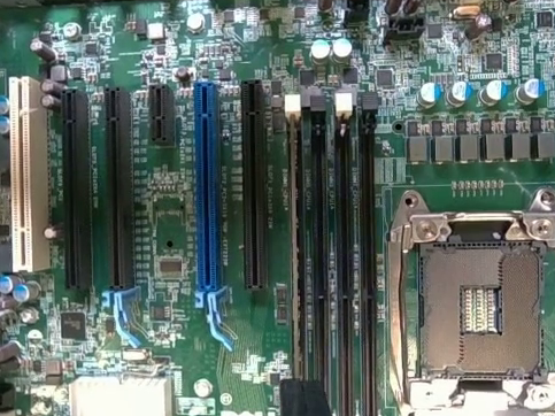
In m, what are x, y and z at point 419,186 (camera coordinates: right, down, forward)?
(0.062, -0.009, 0.199)

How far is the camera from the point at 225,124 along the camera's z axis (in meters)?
0.205

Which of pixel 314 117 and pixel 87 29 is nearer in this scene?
pixel 314 117

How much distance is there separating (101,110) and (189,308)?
0.329 feet

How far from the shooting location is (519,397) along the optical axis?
0.191 metres

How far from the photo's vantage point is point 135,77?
20.9 centimetres

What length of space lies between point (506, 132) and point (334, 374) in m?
0.128

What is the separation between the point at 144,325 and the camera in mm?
206

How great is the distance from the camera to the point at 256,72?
20.5 cm

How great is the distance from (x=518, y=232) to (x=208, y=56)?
0.512 feet

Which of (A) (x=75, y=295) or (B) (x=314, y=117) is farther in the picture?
(A) (x=75, y=295)

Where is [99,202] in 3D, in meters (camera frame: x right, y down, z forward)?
(-0.083, -0.002, 0.208)

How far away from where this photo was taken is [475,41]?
198 mm

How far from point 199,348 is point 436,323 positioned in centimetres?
10.6

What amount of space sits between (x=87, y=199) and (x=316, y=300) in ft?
0.375

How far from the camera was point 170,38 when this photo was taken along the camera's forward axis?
208 millimetres

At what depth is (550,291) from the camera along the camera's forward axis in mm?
193

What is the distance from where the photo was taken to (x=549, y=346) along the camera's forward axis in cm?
19.3

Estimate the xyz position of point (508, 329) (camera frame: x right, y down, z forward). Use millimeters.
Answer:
(99, 52, 193)

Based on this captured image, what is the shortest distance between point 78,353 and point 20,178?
8.5cm
